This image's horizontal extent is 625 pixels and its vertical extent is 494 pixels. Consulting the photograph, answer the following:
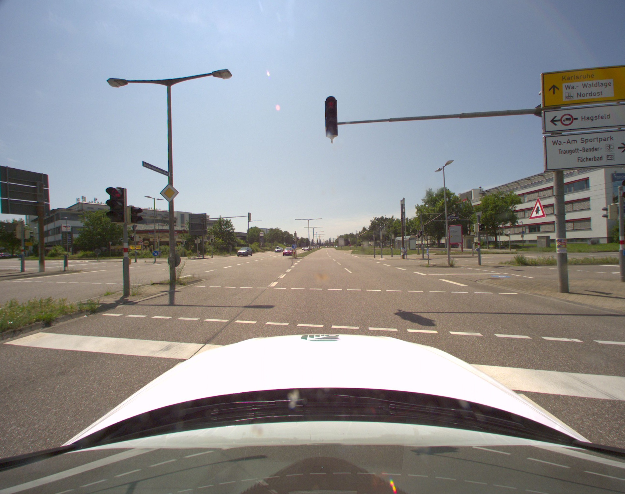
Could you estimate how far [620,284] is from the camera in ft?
26.2

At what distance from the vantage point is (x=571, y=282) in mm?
8697

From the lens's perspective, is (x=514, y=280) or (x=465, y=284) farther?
(x=514, y=280)

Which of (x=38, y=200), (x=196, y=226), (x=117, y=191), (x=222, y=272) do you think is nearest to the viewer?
(x=117, y=191)

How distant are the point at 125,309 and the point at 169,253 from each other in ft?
155

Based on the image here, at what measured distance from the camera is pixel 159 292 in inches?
323

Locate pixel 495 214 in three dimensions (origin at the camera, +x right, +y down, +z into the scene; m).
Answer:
(33.12, -5.65, 43.45)

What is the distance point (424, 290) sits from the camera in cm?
794

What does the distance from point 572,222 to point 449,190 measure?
79.0ft

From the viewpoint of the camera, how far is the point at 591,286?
7.81 meters

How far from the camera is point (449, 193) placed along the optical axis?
188ft

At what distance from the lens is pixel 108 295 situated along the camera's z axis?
784 cm

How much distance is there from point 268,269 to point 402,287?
34.5ft

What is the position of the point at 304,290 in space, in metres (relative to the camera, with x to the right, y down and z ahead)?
(-0.43, 1.56, 8.18)

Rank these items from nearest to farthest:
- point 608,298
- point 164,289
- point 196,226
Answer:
point 608,298 < point 164,289 < point 196,226

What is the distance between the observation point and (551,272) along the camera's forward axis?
1155 centimetres

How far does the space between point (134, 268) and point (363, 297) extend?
19.2m

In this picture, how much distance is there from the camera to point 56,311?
512cm

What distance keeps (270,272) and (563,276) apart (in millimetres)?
14384

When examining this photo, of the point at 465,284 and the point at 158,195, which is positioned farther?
the point at 158,195

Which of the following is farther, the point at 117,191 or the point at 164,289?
the point at 164,289

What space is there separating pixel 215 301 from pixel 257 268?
413 inches

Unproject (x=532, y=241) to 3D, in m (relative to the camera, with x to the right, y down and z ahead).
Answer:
(43.12, -0.78, 46.84)
